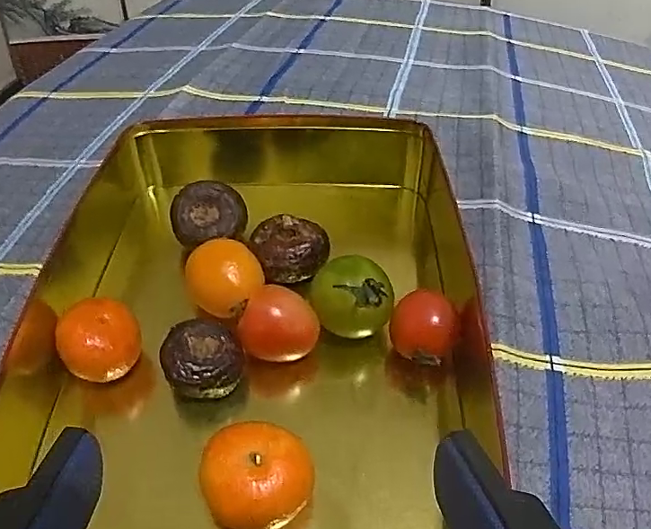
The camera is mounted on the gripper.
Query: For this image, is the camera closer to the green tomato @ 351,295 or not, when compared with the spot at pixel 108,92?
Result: yep
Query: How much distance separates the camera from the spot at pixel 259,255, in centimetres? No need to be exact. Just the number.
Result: 26
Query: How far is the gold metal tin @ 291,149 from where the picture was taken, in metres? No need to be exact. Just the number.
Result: 0.31
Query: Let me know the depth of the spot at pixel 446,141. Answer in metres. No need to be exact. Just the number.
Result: 0.38
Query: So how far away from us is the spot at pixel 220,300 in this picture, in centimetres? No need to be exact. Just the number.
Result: 24
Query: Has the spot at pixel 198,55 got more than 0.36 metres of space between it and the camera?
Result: yep
